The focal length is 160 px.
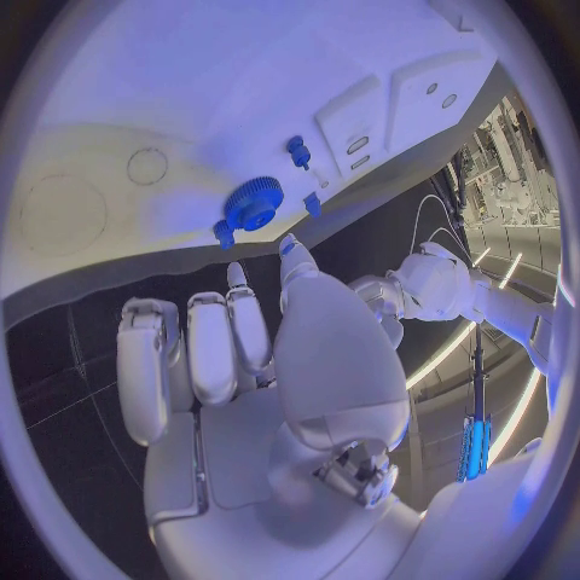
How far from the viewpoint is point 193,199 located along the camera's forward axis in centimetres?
11.0

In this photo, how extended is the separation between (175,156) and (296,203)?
0.570 ft

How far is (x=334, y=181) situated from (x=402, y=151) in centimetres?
12.2

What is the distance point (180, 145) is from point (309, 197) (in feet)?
0.575

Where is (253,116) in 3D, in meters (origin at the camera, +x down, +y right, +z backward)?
(-0.080, -0.018, -0.073)

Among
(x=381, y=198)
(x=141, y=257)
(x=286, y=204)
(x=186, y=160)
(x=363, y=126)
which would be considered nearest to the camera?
(x=186, y=160)

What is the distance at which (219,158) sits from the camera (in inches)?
3.52

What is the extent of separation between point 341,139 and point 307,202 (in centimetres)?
10.1

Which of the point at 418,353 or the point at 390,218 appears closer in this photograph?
the point at 390,218

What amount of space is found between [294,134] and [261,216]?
2.79 inches

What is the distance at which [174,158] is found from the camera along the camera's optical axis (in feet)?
0.227

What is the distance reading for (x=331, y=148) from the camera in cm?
12.0

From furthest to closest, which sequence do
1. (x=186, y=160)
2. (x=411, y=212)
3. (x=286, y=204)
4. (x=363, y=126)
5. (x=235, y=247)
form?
(x=411, y=212) > (x=235, y=247) > (x=286, y=204) > (x=363, y=126) > (x=186, y=160)

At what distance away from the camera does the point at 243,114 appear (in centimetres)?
6.9

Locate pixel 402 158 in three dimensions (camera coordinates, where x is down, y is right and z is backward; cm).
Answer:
(-18.0, 20.4, -20.0)

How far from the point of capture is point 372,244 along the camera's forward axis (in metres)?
0.620

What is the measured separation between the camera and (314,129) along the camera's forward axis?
0.101 m

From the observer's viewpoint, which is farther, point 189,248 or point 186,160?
point 189,248

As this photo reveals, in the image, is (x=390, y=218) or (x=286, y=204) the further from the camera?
(x=390, y=218)

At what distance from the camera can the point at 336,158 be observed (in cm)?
13.9

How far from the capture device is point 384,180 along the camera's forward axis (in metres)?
0.280

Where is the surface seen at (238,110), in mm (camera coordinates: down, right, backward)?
(-77, -24, -65)
